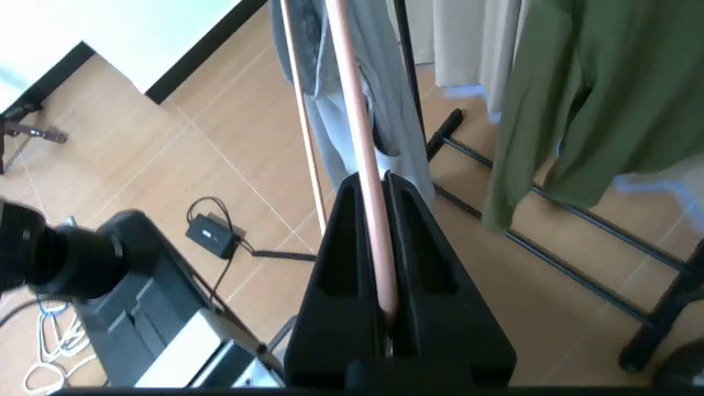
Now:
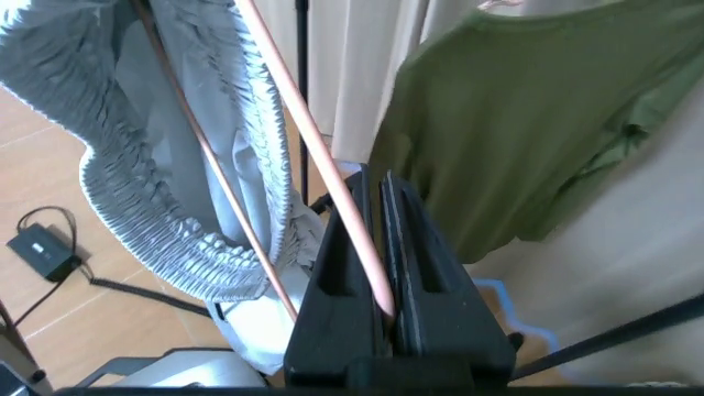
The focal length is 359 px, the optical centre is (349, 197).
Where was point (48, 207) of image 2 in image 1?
[203, 198]
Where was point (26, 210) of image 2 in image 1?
[189, 204]
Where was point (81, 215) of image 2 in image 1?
[228, 197]
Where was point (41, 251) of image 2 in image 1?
[209, 236]
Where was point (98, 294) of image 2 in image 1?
[261, 263]
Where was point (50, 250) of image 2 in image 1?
[215, 233]
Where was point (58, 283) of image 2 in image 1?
[229, 259]
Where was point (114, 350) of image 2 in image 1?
[287, 308]
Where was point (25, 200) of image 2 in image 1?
[185, 197]
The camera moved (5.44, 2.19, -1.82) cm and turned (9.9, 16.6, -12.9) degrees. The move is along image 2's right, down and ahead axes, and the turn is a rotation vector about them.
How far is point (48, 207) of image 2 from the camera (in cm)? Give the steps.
Same point in image 1: (203, 198)
Lens distortion: small
Without the rotation = (203, 198) rotated by (-9.9, -16.6, 12.9) degrees = (57, 214)
Parallax in x = 57 - 48 = 9 px, too small to triangulate
Depth ≈ 121.0 cm
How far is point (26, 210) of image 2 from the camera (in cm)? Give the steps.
Same point in image 1: (189, 204)
Lens distortion: small
Without the rotation = (189, 204) rotated by (-9.9, -16.6, 12.9) degrees = (34, 217)
Parallax in x = 34 - 26 = 8 px, too small to triangulate
Depth ≈ 120.5 cm
